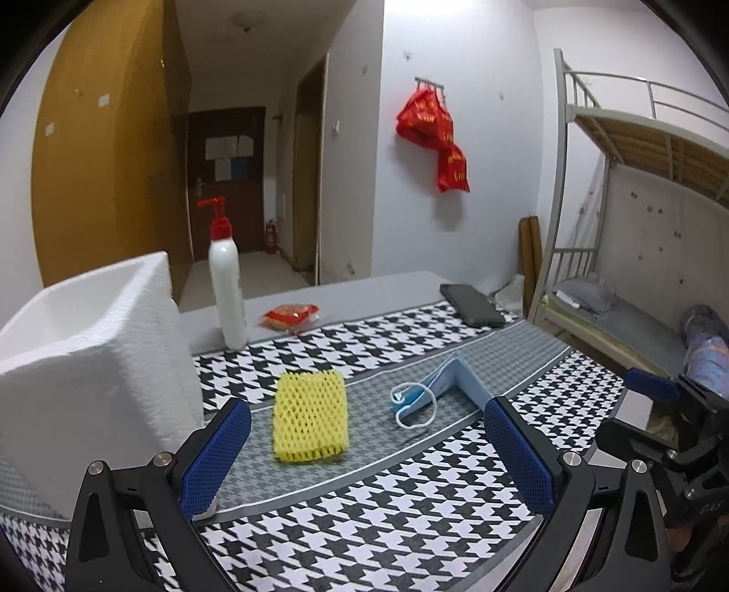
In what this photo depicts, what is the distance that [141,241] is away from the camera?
47.43 inches

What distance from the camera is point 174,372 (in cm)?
17.0

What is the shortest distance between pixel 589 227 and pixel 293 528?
243.1cm

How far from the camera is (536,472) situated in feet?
0.207

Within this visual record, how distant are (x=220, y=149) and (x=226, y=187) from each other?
0.544 metres

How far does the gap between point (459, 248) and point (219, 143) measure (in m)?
3.203

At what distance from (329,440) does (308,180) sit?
2.721 metres

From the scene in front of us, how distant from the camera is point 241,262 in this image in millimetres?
3197

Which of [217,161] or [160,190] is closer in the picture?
[160,190]

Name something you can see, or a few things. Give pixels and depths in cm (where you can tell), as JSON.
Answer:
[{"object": "white foam box", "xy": [87, 364]}, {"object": "yellow foam net sleeve", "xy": [311, 417]}, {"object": "blue face mask", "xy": [433, 387], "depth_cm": 26.9}, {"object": "red snack packet", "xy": [290, 314], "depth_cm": 40.2}, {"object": "metal bunk bed", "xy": [605, 205]}, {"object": "white pump bottle", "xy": [227, 283], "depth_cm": 30.9}]

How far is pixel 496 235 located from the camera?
6.044 feet

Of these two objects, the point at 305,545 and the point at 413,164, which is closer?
the point at 305,545

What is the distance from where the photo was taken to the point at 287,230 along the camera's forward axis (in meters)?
2.988

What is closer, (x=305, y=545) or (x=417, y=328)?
(x=305, y=545)

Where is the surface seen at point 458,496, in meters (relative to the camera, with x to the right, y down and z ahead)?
(0.074, 0.145, 0.184)

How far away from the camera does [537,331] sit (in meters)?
0.430

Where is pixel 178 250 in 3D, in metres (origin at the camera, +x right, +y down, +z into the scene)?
(-1.904, -0.675, 2.319)

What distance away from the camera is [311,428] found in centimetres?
22.9
